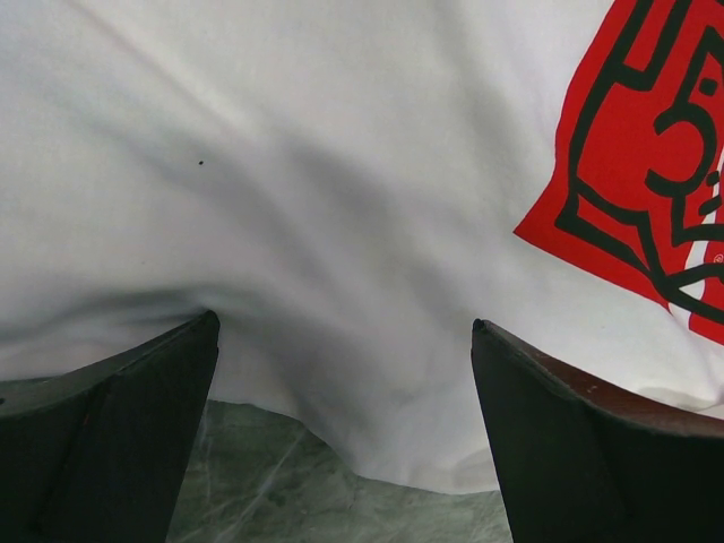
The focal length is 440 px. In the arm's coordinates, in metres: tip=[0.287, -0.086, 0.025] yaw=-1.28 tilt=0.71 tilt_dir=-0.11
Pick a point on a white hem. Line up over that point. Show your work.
White hem: pixel (339, 339)
Where the gripper would land: (331, 312)
Gap right in the image ≈ 0.003 m
Gap up in the image ≈ -0.011 m
Image right, in the arm's axes = (cos(yaw), sin(yaw)) = (cos(-1.28), sin(-1.28)) = (0.287, -0.958)
Image up, in the arm's axes = (-sin(yaw), cos(yaw)) = (0.958, 0.287)
Move = gap right * image right + gap up * image up = 0.003 * (0.287, -0.958) + (-0.011) * (0.958, 0.287) = (-0.010, -0.006) m
New position = tip + move = (0.287, -0.086) + (-0.010, -0.006) = (0.277, -0.092) m
Distance to move = sqrt((-0.010)^2 + (-0.006)^2) = 0.012 m
Lined up already (within 0.02 m)? 0.012 < 0.02, so yes
